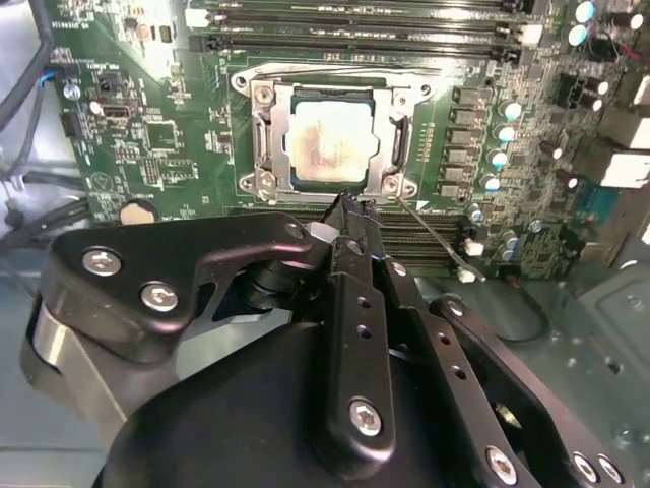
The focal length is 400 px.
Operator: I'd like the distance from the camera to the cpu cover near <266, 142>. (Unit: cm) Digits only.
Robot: 21.4
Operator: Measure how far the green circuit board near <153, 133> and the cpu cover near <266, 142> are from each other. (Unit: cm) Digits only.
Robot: 6.2
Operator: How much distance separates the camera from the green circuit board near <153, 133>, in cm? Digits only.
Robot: 21.7
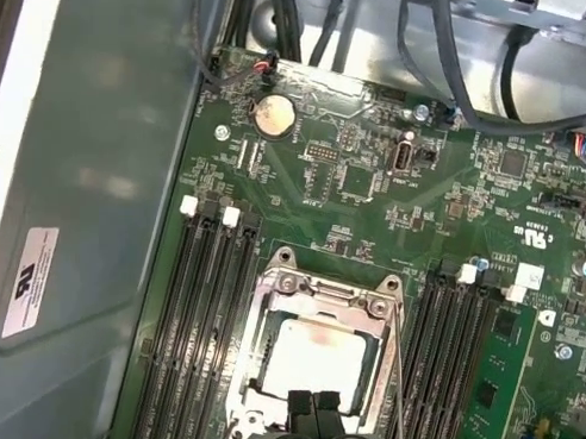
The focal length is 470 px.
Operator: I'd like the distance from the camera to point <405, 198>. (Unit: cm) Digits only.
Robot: 23.9
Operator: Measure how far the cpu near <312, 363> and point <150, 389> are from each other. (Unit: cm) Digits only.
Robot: 8.2
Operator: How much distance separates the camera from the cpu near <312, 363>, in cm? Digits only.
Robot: 22.8
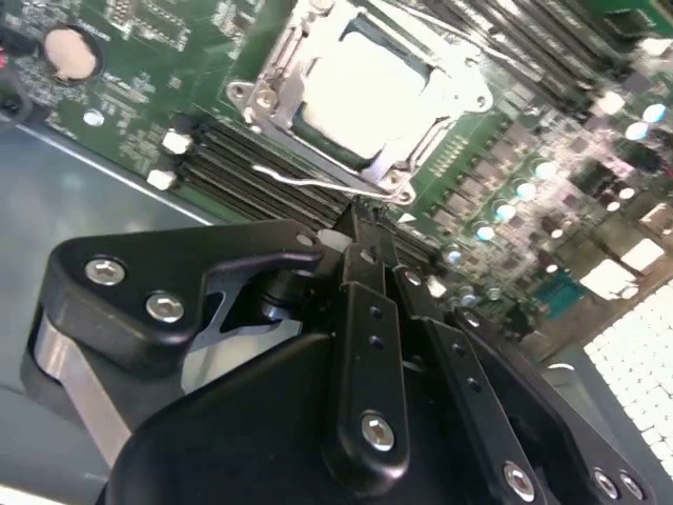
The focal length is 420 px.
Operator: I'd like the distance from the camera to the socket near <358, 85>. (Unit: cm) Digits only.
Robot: 17.6
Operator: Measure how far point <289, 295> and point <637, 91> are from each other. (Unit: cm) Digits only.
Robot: 18.3
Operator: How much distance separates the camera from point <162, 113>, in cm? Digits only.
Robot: 19.1
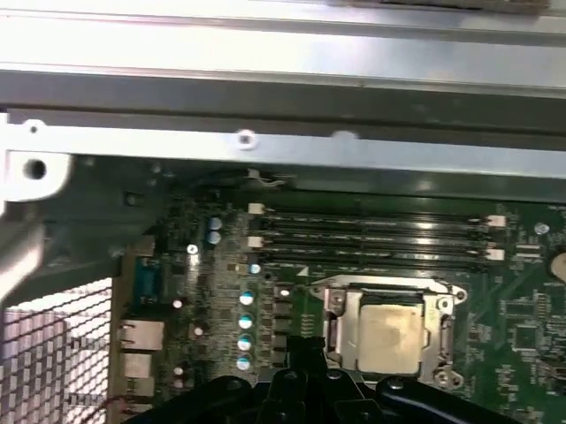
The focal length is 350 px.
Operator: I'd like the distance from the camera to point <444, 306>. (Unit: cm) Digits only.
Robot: 22.2
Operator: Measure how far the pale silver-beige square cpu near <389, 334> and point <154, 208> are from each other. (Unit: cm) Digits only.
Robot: 15.9
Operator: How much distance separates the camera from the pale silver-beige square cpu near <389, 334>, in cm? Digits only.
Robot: 22.0
